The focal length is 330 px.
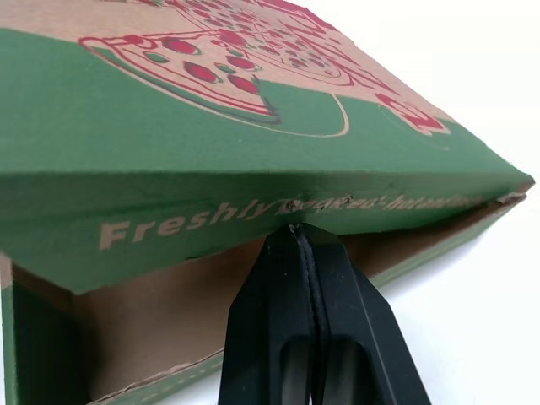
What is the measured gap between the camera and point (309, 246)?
7.9 cm

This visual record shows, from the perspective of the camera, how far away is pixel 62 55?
6.8 cm

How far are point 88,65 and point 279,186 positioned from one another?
48 mm

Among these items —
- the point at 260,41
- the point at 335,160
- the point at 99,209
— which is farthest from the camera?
the point at 260,41

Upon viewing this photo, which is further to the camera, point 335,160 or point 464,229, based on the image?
point 464,229

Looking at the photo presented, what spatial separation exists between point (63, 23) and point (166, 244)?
0.059m

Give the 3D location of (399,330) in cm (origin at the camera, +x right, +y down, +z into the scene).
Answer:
(2.4, 2.4, 6.2)

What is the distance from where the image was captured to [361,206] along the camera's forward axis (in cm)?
9.9

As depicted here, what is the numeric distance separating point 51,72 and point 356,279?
0.241ft

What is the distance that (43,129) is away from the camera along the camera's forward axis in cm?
5.3

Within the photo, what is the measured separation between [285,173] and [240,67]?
50 mm

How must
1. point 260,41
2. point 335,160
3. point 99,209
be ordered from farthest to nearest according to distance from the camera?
point 260,41 > point 335,160 > point 99,209

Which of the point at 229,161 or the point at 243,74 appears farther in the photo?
the point at 243,74

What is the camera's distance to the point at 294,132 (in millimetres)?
81

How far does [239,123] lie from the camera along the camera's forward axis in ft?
0.238

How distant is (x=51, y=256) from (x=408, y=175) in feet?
0.293

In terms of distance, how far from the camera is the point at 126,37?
0.085 m

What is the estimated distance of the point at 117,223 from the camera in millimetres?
60

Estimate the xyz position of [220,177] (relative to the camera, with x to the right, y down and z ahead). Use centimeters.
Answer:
(-0.9, -0.5, 6.0)

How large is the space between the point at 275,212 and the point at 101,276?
4.1cm

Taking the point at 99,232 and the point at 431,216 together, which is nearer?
the point at 99,232

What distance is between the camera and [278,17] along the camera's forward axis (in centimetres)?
19.2

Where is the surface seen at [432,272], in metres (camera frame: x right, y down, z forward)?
(0.087, 0.037, 0.178)
